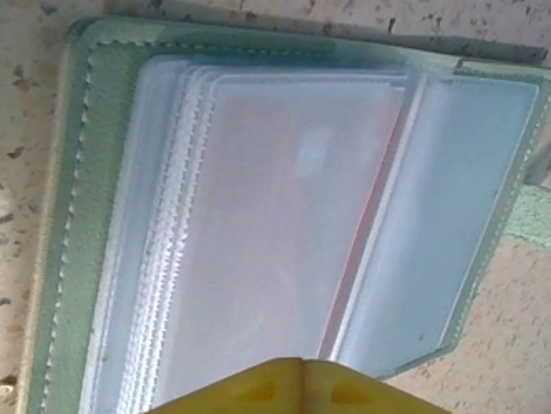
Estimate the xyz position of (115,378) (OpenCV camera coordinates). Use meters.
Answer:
(-0.029, 0.031, 0.122)

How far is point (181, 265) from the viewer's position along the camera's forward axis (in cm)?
11.6

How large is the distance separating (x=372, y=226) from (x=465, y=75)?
0.146ft

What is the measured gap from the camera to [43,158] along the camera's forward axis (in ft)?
0.338

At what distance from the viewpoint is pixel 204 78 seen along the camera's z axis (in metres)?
0.101

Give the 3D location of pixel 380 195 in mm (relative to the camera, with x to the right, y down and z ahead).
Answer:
(25, -3, 155)

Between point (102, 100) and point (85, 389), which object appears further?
point (85, 389)

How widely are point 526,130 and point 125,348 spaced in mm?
137

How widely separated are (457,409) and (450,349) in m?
0.069

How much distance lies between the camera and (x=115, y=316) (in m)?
0.116

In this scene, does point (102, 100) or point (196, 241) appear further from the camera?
point (196, 241)

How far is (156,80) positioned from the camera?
9.9 centimetres

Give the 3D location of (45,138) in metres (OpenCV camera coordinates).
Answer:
(-0.036, -0.011, 0.102)

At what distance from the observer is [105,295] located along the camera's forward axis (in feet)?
0.370

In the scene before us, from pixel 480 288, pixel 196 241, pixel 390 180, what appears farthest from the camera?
pixel 480 288

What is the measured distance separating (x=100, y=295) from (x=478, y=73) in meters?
0.108

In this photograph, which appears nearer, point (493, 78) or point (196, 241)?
point (196, 241)

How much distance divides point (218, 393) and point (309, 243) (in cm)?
6.2

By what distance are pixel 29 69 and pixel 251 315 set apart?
0.068 metres

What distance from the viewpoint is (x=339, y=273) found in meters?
0.153

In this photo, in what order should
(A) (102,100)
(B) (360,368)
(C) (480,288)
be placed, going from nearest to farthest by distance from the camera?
(A) (102,100) < (B) (360,368) < (C) (480,288)

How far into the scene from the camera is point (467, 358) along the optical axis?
0.880 ft

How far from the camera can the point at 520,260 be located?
10.20 inches
